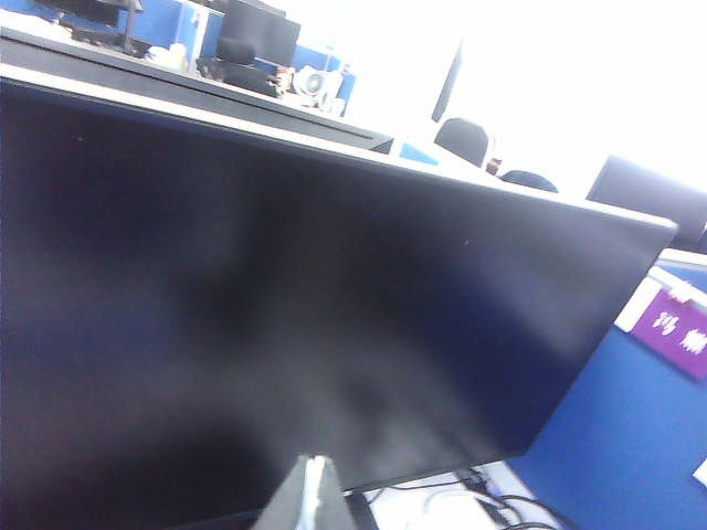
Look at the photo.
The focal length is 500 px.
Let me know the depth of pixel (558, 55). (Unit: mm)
3024 mm.
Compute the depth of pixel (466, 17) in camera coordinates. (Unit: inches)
133.0 in.
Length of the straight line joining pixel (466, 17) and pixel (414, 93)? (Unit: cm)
60.8 cm.
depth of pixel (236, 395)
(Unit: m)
0.383 m.
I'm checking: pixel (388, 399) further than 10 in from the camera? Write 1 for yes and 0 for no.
1
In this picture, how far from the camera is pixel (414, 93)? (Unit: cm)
373.1 cm.
